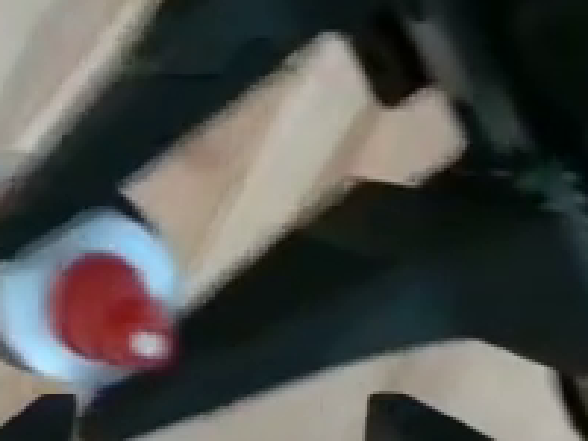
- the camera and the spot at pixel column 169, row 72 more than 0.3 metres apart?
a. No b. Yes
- a.
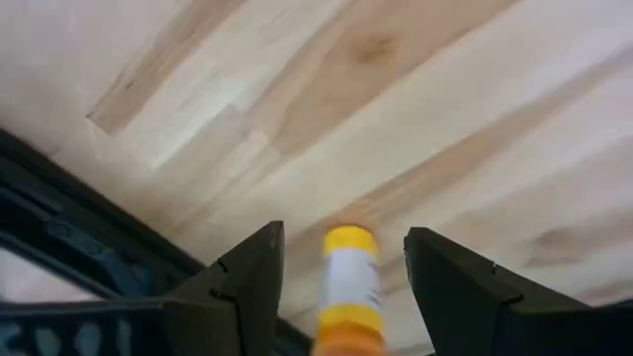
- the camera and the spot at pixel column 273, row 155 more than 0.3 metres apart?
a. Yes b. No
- b.
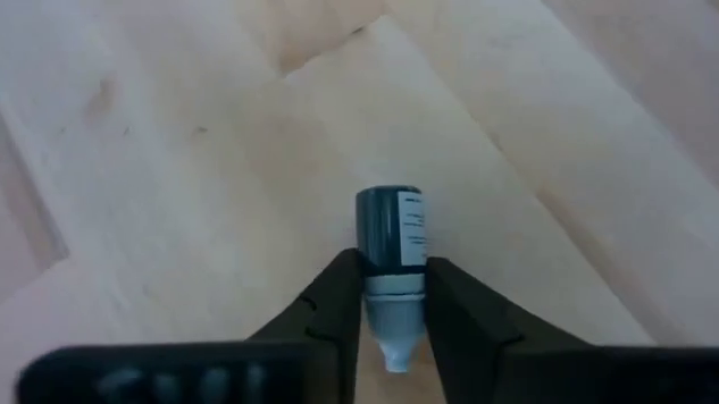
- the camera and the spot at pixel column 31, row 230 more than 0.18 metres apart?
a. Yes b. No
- b.
